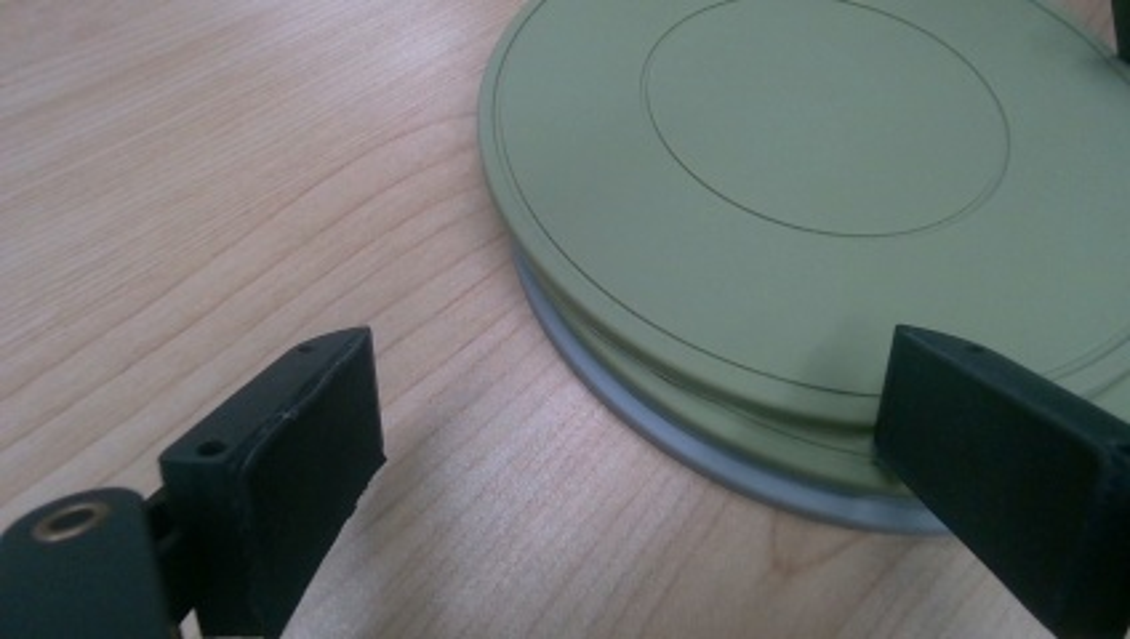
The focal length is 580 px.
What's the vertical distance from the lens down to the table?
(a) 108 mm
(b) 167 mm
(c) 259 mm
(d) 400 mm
a
